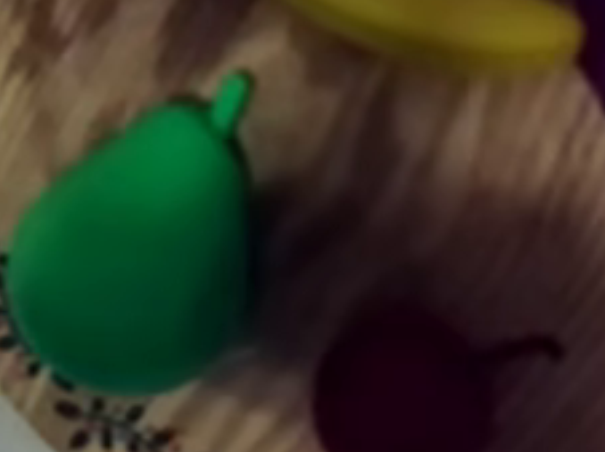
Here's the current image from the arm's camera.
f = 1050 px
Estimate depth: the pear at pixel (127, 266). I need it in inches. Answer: 10.6 inches
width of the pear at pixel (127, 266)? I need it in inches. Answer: 2.5 inches
